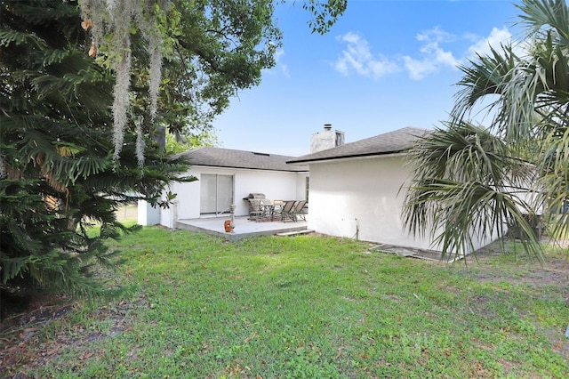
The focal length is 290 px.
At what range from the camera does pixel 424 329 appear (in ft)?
13.1

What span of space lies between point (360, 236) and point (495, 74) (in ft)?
22.5

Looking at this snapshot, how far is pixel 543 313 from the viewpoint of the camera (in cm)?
461

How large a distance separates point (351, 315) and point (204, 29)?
631 centimetres

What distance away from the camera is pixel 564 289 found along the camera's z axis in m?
5.82

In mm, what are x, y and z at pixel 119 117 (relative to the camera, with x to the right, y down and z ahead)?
(-1435, -623, 2498)

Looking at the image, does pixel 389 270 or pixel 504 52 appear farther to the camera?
pixel 389 270

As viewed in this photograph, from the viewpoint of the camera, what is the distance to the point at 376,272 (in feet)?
22.0

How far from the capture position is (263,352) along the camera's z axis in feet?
11.1

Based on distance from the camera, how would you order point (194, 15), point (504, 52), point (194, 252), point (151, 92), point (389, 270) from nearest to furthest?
point (151, 92)
point (504, 52)
point (194, 15)
point (389, 270)
point (194, 252)

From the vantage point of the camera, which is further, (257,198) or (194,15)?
(257,198)

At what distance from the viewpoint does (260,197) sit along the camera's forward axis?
16.4 m

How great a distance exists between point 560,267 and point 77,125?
10.9 meters

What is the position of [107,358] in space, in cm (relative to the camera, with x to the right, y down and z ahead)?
(-202, 193, 327)

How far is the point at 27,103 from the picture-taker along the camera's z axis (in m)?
2.68

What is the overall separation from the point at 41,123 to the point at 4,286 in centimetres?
207

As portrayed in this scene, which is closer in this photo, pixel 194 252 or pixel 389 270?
pixel 389 270

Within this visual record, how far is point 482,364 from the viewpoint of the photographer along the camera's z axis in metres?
3.25

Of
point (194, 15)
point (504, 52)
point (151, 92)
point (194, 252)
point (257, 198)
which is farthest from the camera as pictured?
point (257, 198)

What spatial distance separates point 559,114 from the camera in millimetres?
4145

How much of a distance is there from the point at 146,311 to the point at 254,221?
31.0 ft

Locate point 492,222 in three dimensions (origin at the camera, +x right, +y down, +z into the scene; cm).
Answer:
(308, 50, 427)

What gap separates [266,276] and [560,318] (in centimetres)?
502
